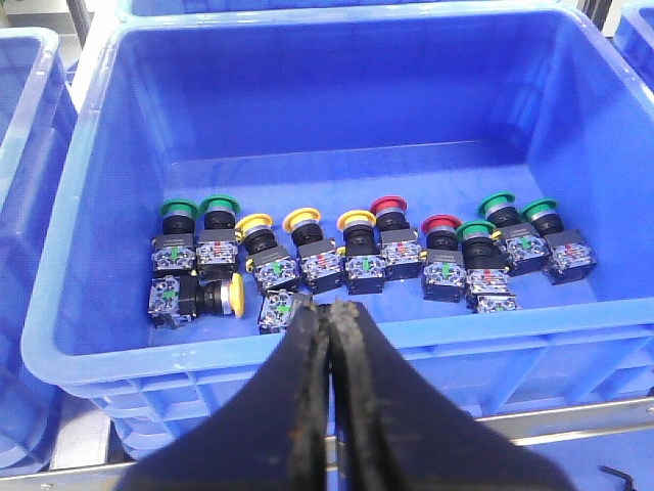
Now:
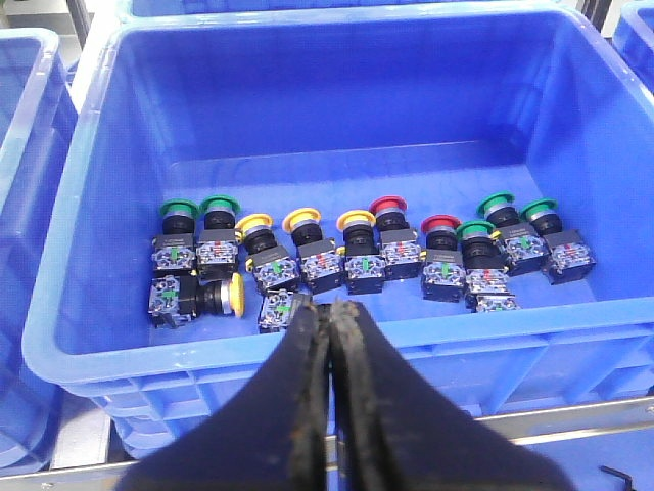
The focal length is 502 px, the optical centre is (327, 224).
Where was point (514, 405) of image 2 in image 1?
[514, 406]
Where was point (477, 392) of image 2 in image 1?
[478, 393]
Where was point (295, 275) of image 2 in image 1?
[296, 275]
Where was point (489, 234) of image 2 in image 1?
[490, 234]
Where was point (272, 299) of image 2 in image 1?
[272, 299]
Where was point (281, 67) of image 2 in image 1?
[281, 66]
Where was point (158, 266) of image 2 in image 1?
[158, 266]
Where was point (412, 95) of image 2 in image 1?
[412, 95]
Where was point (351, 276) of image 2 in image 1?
[351, 276]
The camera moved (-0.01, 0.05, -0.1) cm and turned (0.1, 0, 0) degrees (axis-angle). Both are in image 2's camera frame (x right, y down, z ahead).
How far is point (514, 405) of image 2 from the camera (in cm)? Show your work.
In image 1: (514, 406)
Lens distortion: small
With the camera's turn undone = (514, 406) rotated by (-0.1, 0, 0) degrees = (514, 407)
Parallax in y = 407 - 405 = 2 px, too small to triangulate
Depth by eye: about 38.8 cm
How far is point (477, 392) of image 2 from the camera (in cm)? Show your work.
In image 1: (478, 393)
Lens distortion: small
With the camera's turn undone = (478, 393) rotated by (-0.1, 0, 0) degrees = (478, 394)
Parallax in y = 394 - 392 = 2 px, too small to triangulate
Depth by eye: about 35.6 cm
